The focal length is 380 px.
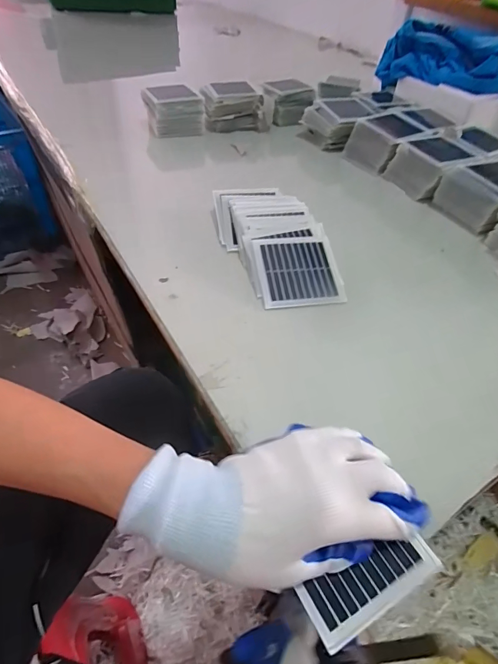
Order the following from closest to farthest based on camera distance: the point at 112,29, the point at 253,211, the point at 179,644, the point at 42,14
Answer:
the point at 253,211 → the point at 179,644 → the point at 112,29 → the point at 42,14

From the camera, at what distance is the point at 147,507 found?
0.689 ft

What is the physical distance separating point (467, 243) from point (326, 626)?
53.3 cm

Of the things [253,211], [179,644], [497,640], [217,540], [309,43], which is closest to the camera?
[217,540]

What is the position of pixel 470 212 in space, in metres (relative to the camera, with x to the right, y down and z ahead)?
(0.334, -0.180, 0.574)

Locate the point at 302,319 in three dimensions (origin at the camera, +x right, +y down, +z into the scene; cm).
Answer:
(10.9, -2.4, 77.4)

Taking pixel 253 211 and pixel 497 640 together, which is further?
pixel 497 640

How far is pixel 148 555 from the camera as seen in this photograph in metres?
0.901

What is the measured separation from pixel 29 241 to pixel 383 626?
185.9 cm

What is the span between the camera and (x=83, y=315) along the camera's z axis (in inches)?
55.92

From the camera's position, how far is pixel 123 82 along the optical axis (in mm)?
1788

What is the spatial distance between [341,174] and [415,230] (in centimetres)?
20.1

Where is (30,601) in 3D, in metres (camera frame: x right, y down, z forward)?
(-0.198, 0.245, 0.347)

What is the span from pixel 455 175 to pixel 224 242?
0.362 metres

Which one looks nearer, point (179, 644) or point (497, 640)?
point (497, 640)

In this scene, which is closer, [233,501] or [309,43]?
[233,501]

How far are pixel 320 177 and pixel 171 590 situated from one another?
3.028 feet

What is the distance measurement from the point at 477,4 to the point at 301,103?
14.63 inches

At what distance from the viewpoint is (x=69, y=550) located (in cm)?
37.2

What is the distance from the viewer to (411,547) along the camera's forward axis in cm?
25.6

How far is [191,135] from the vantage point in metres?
0.756

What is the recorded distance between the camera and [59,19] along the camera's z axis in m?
1.778

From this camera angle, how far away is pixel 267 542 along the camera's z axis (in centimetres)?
20.2
